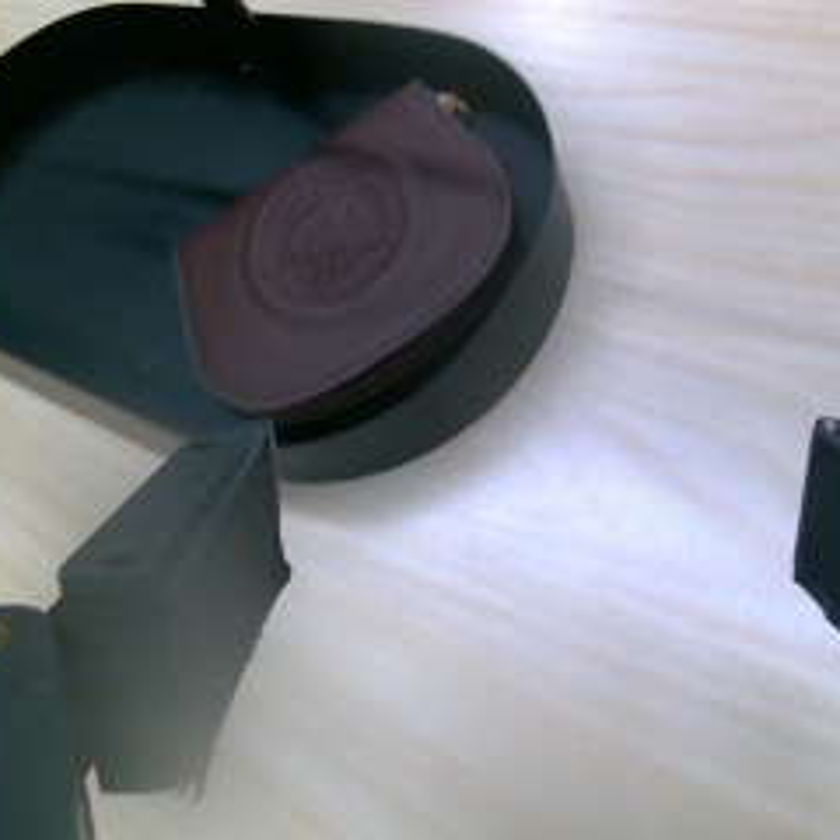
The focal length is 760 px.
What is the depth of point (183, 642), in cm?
7.1
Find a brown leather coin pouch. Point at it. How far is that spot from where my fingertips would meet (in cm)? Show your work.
Where the fingertips would meet: at (530, 477), depth ~ 11.2 cm
Brown leather coin pouch: at (334, 271), depth ~ 21.9 cm
Forward = object depth - fingertip depth = 21.9 - 11.2 = 10.7 cm
Right of the fingertips ~ -4.8 cm
Down from the fingertips ~ -5.2 cm
Distance = sqrt(forward**2 + right**2 + down**2) = sqrt(10.7**2 + (-4.8)**2 + (-5.2)**2) = 12.8 cm
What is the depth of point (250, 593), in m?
0.090
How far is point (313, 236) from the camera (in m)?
0.225
